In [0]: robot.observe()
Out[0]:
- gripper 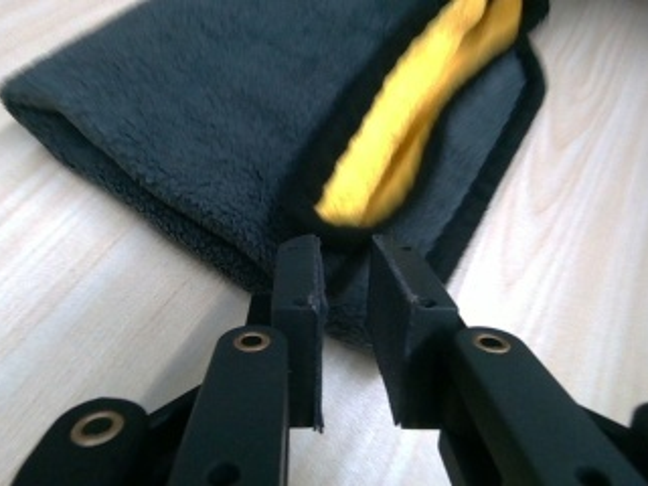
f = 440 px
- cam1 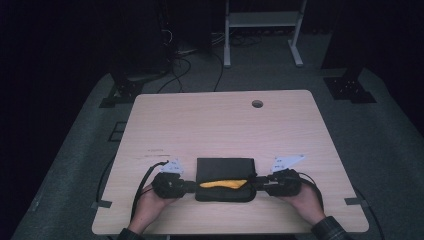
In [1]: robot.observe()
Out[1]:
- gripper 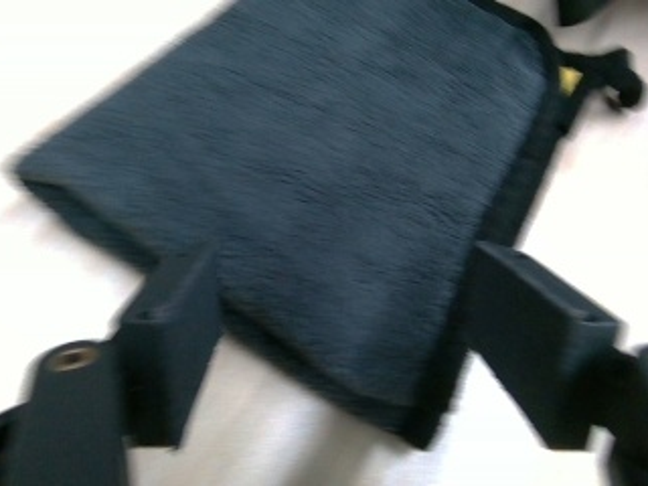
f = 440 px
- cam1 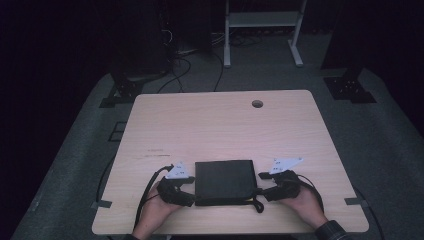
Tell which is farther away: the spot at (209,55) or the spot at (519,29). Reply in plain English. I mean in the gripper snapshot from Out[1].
the spot at (519,29)
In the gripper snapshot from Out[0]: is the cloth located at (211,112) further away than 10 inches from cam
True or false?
False
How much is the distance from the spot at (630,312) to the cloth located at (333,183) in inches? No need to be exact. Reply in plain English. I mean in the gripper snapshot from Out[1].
I get 5 inches.
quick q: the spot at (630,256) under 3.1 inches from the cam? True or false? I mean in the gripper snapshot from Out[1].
False
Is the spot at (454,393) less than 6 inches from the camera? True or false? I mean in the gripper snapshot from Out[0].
True
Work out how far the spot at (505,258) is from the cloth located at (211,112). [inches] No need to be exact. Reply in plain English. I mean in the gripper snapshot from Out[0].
They're about 5 inches apart.
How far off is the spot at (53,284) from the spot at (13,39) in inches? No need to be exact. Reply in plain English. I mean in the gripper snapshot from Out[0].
Looks like 4 inches.
